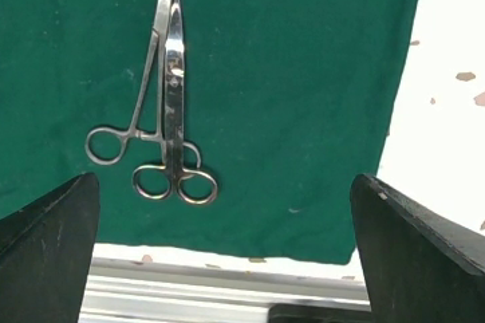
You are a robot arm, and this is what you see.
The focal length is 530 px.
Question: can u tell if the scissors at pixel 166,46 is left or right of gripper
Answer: I'm going with left.

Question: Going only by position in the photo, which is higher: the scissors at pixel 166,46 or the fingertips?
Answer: The scissors at pixel 166,46 is higher in the photo.

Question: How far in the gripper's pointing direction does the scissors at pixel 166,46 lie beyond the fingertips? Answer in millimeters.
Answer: Approximately 127 millimeters.

